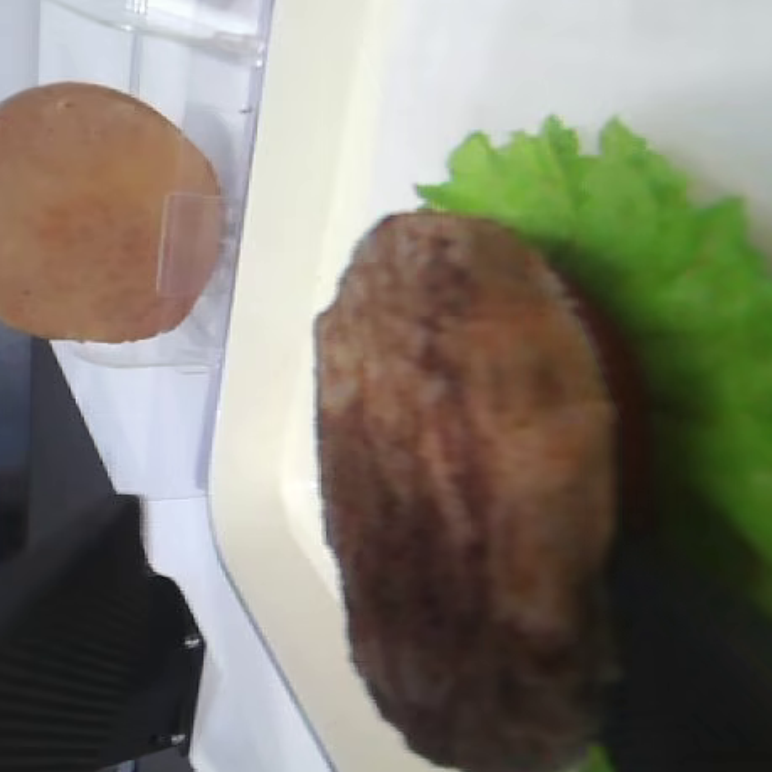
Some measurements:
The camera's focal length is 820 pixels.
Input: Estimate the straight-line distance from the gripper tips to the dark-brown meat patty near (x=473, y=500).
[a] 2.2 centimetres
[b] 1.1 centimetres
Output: [a] 2.2 centimetres
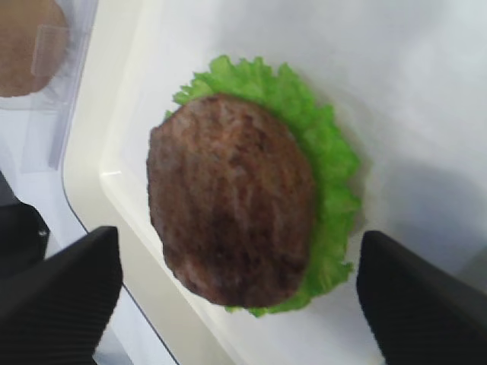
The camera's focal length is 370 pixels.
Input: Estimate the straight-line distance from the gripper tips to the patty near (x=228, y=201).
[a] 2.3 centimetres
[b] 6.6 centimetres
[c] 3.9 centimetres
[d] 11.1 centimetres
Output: [a] 2.3 centimetres
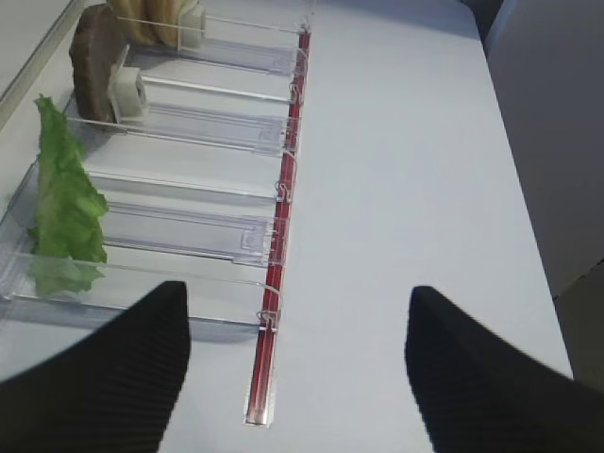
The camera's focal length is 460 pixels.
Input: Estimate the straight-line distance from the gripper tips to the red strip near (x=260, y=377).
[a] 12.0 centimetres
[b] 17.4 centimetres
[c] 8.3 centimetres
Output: [b] 17.4 centimetres
